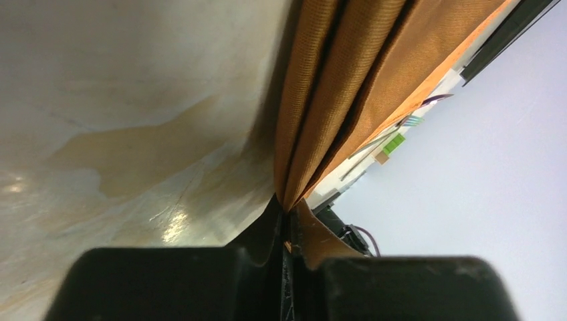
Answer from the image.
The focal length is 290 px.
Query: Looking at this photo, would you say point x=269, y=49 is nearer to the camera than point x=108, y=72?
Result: No
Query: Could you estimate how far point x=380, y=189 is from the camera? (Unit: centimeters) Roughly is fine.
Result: 88 centimeters
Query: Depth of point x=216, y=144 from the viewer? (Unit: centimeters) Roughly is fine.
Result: 8 centimeters
